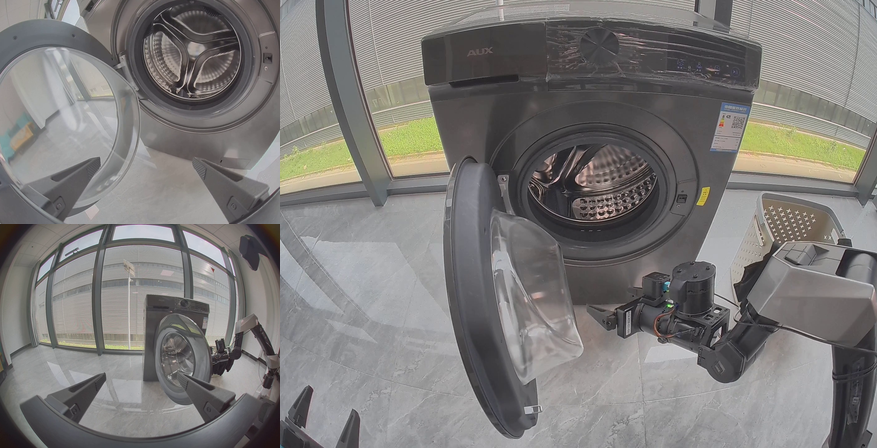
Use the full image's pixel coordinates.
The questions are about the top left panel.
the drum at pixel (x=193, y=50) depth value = 36.7 centimeters.
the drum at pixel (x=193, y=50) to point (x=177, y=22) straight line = 15.3 centimeters.
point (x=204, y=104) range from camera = 26.7 centimeters.
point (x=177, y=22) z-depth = 33.0 centimeters.
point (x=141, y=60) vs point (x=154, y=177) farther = Point (x=154, y=177).
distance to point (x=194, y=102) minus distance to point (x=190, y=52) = -8.5 centimeters.
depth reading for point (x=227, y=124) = 21.4 centimeters.
